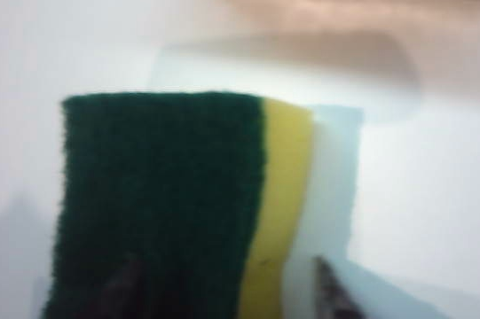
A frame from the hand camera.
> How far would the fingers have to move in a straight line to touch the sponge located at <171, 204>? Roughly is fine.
2 cm
